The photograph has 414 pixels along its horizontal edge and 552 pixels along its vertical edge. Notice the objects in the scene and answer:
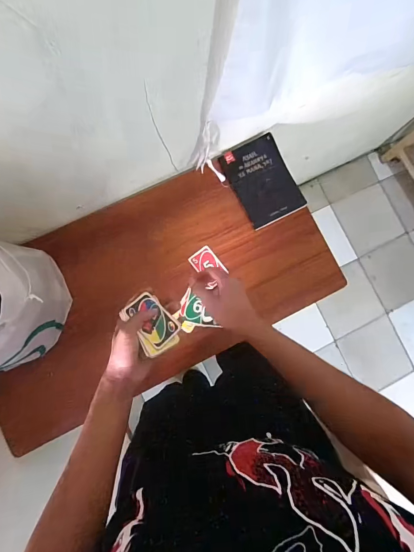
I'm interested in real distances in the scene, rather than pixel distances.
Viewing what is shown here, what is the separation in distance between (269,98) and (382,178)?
1.25m

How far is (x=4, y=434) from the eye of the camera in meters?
0.62

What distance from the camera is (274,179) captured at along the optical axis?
2.358 ft

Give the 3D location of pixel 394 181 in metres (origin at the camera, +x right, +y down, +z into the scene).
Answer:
(0.933, -0.470, 1.538)

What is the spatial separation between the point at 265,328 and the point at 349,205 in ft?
4.19

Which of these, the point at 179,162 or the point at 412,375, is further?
the point at 412,375

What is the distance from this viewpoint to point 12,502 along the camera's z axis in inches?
22.55

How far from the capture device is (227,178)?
723 millimetres

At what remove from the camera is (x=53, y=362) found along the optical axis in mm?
700

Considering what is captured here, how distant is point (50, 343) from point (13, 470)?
0.25m

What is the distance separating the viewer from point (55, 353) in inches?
27.66

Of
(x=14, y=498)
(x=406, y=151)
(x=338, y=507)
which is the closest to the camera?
(x=338, y=507)

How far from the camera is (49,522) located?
1.111 ft

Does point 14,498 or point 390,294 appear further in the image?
point 390,294

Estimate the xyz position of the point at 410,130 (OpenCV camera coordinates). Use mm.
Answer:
(884, -632, 1340)

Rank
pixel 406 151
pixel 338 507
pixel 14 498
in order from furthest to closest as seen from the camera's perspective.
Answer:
pixel 406 151, pixel 14 498, pixel 338 507

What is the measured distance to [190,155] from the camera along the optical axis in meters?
0.65

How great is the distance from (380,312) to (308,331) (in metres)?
0.36

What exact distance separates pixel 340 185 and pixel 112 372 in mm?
1445

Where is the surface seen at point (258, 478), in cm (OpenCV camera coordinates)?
(4.8, 19.0, 29.0)

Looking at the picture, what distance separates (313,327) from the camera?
1.50 meters

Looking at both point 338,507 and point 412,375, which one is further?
point 412,375

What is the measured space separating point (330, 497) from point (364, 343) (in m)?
1.45
